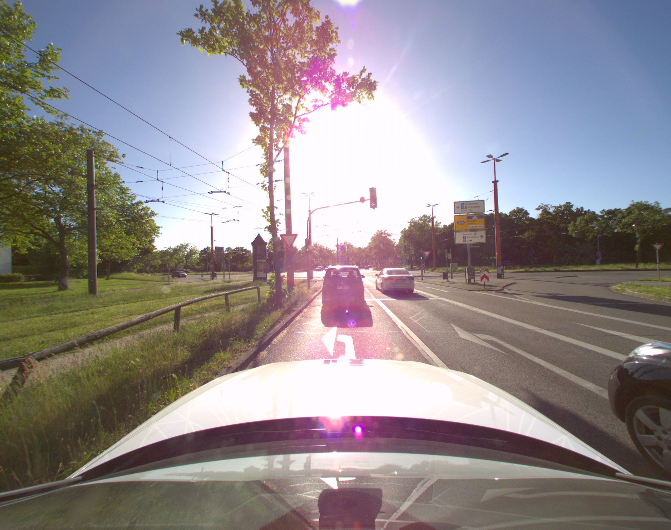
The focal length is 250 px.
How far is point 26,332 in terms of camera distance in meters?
6.07

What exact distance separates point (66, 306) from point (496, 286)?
72.6ft

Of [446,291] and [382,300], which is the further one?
[446,291]

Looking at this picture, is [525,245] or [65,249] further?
[525,245]

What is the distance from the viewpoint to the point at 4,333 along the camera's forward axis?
585 centimetres

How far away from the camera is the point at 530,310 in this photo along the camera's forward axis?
26.9ft

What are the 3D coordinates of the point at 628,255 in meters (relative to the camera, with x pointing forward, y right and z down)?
(49.79, 57.08, -1.51)

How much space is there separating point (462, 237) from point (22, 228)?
3925cm

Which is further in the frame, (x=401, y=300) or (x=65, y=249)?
(x=65, y=249)

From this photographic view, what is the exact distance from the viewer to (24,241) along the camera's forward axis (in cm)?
2602

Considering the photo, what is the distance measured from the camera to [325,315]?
8011 mm

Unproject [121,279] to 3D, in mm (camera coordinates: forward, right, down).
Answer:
(45491, -39709, 2852)

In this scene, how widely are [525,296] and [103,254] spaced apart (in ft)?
181

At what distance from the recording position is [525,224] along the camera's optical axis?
5751cm

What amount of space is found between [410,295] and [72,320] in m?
12.9

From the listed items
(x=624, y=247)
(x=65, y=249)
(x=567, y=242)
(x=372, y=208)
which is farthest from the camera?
(x=567, y=242)

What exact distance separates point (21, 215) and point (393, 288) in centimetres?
3203

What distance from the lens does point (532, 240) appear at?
61.4 metres

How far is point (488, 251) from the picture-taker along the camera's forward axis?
60.4 m

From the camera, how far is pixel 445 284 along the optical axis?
19.6m

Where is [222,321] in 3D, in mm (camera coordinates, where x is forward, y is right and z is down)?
(5922, -2785, 1352)

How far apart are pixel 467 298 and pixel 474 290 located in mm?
4180

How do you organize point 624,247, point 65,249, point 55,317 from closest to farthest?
point 55,317 → point 65,249 → point 624,247
